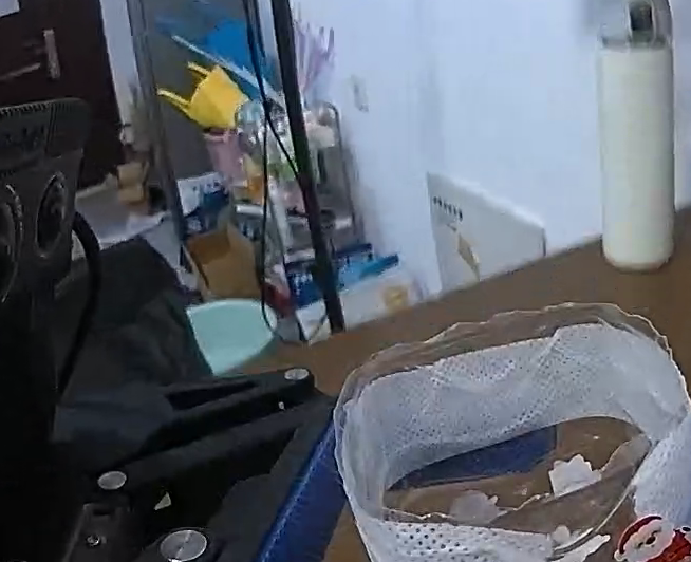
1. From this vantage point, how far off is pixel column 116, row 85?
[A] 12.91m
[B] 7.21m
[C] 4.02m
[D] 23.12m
[C]
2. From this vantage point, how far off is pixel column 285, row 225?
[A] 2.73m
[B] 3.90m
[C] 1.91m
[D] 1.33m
[C]
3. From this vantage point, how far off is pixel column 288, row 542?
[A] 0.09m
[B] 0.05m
[A]
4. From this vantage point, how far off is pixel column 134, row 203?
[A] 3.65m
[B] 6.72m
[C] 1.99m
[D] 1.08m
[A]
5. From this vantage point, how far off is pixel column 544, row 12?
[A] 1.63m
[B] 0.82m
[B]
